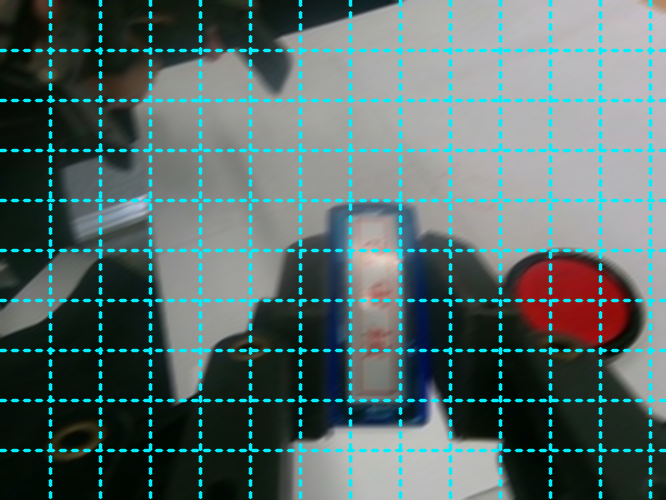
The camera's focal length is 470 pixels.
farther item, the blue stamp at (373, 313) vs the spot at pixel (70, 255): the spot at pixel (70, 255)
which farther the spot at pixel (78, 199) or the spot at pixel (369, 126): the spot at pixel (78, 199)
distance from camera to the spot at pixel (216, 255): 31.8 centimetres
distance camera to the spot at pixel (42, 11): 20.9 centimetres
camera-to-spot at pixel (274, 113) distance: 41.2 centimetres
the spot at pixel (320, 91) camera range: 42.4 centimetres
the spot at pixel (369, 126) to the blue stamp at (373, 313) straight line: 31.8 centimetres
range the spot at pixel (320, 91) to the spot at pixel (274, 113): 4.7 centimetres
